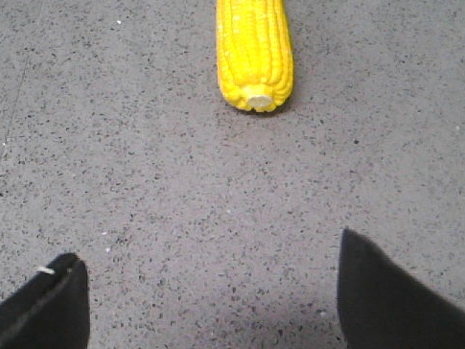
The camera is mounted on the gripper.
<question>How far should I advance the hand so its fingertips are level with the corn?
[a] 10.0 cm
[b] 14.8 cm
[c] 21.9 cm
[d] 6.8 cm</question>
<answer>c</answer>
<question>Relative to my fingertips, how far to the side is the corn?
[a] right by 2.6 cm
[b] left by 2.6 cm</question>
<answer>a</answer>
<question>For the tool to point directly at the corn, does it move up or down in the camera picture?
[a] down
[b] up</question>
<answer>b</answer>
